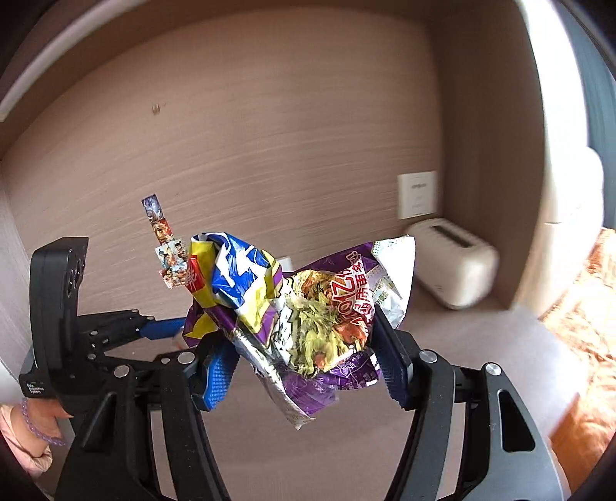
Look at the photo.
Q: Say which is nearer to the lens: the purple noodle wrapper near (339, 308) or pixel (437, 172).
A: The purple noodle wrapper near (339, 308).
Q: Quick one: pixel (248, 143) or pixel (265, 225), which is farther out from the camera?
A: Pixel (265, 225).
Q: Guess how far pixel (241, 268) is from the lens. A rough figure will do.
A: 9cm.
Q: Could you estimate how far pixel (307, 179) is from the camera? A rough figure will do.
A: 34cm.
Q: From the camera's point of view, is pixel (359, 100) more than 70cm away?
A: Nope.
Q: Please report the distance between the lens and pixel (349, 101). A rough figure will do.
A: 30cm.
